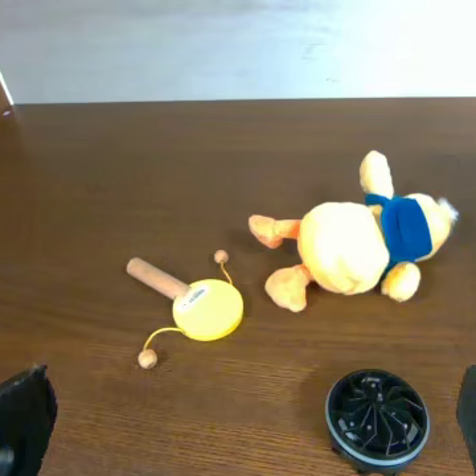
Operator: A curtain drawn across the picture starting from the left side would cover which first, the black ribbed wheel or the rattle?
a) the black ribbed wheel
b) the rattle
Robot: b) the rattle
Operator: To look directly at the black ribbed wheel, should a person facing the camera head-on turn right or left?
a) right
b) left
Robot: b) left
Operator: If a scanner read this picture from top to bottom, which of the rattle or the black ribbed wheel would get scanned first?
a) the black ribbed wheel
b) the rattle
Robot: b) the rattle
